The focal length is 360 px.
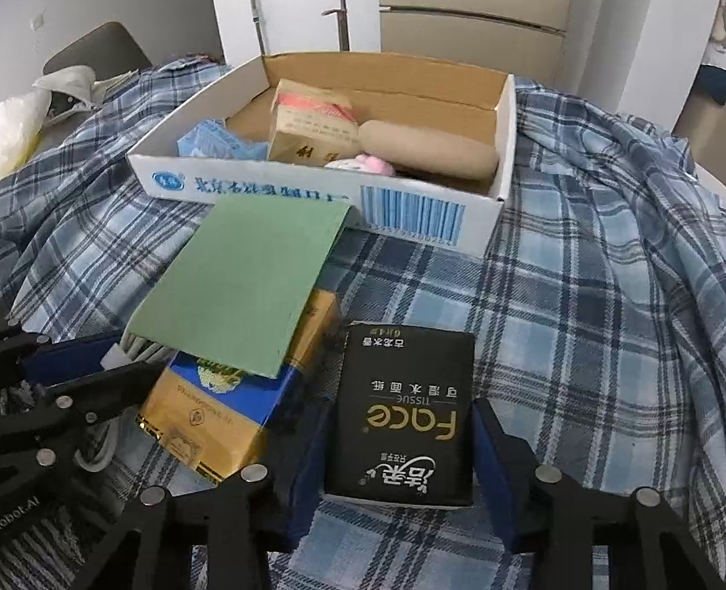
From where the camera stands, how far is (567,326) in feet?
0.48

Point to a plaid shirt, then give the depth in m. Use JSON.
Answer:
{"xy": [600, 288], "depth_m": 0.153}

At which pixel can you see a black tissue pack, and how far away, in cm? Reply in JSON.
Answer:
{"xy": [404, 420], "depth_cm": 10.6}

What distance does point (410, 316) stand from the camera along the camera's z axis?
155 millimetres

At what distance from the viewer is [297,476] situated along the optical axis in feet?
0.26

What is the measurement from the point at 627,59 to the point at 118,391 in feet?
4.43

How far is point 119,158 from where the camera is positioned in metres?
0.24

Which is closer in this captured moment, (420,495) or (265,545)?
(265,545)

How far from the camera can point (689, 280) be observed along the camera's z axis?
12.8cm

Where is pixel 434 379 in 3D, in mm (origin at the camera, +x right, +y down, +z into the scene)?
(23, 28, 113)

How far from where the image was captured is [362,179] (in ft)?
0.51

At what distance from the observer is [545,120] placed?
25.2 cm

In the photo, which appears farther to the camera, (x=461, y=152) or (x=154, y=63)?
(x=154, y=63)

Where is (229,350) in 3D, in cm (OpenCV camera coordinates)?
(-4.9, 2.0, 12.2)

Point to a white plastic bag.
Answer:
(12, 127)

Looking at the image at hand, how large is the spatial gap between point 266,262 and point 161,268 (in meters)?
0.08

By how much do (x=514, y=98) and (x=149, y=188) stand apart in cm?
26.2

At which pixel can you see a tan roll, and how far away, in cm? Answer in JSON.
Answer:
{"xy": [427, 150], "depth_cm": 16.5}

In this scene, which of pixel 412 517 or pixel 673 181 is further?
pixel 673 181

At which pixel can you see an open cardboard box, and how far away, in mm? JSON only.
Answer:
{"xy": [312, 196], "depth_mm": 174}

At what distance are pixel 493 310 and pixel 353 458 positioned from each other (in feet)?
0.30

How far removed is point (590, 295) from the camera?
153 millimetres
